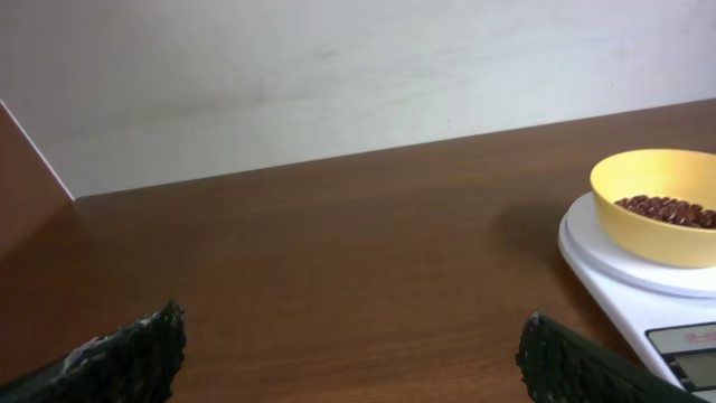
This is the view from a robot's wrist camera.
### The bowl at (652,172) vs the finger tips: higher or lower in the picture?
higher

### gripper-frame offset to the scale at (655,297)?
right: 22.4 centimetres, then down: 11.1 centimetres, then forward: 14.2 centimetres

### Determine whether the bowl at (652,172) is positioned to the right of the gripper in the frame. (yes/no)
yes

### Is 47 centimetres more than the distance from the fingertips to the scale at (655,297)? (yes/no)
yes

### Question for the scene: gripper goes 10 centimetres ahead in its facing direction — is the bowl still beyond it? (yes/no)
yes

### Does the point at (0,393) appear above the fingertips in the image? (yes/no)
no

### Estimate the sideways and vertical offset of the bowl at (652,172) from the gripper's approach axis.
right: 27.0 centimetres, then down: 4.9 centimetres

